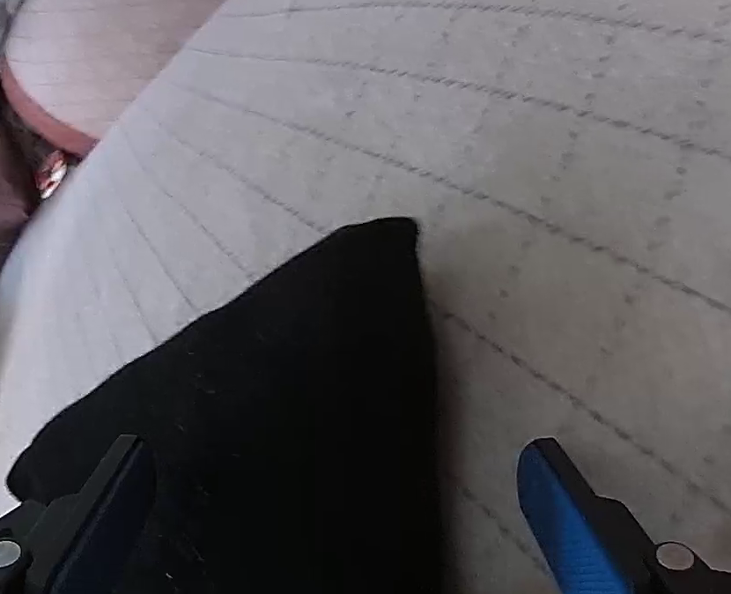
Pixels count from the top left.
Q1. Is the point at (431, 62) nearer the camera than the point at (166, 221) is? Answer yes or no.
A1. Yes.

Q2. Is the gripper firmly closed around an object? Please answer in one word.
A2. No

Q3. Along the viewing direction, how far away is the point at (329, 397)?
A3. About 12.5 cm.

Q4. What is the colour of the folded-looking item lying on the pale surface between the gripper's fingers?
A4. The item is black.

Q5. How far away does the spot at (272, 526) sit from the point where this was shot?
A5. About 11.9 cm.

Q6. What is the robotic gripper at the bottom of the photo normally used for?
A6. Grasping and moving objects

